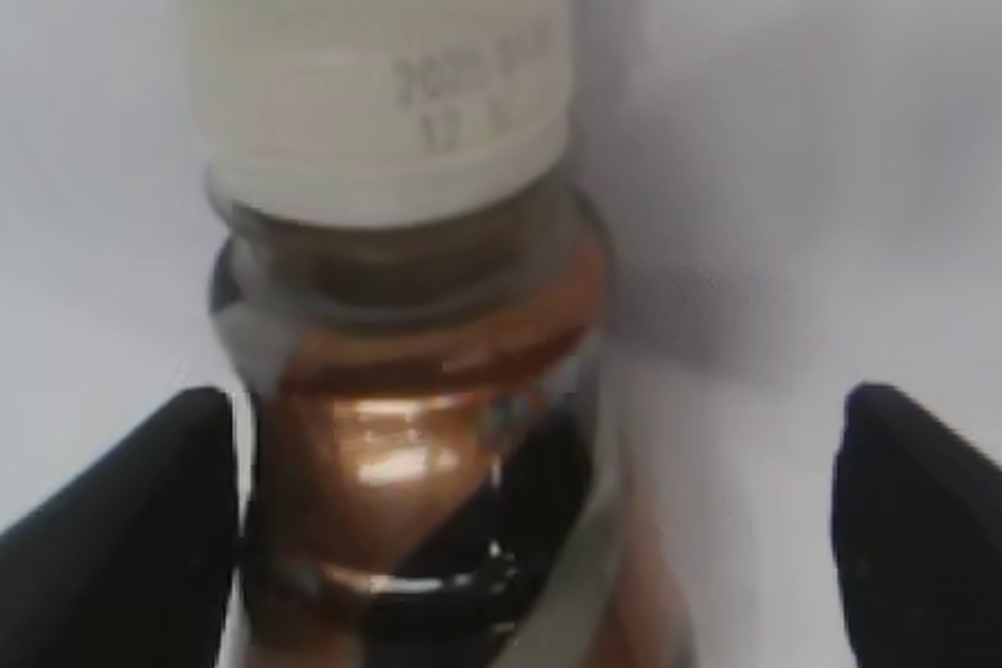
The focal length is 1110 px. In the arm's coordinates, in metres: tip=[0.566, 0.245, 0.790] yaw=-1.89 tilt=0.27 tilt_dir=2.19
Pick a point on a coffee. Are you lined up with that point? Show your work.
Coffee: at (414, 418)
Spot straight below the gripper: (538, 469)
Gap right in the image ≈ -0.009 m
Gap up in the image ≈ 0.022 m
Image right, in the arm's axes = (cos(yaw), sin(yaw)) = (cos(-1.89), sin(-1.89)) = (-0.314, -0.949)
Image up, in the arm's axes = (-sin(yaw), cos(yaw)) = (0.949, -0.314)
Move = gap right × image right + gap up × image up = -0.009 × (-0.314, -0.949) + 0.022 × (0.949, -0.314) = (0.024, 0.002) m
New position = tip + move = (0.566, 0.245) + (0.024, 0.002) = (0.590, 0.247) m
Length of the move = √(0.024² + 0.002²) = 0.024 m
Lined up (within 0.02 m)? 0.024 ≥ 0.02, so no
